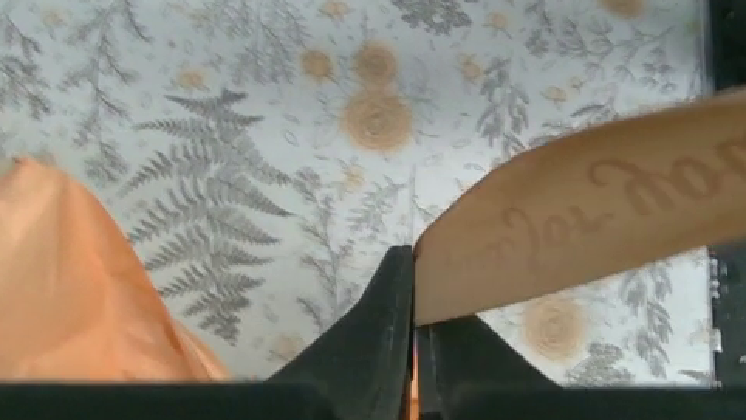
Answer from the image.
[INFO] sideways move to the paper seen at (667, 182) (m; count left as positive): -0.035
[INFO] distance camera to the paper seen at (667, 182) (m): 0.092
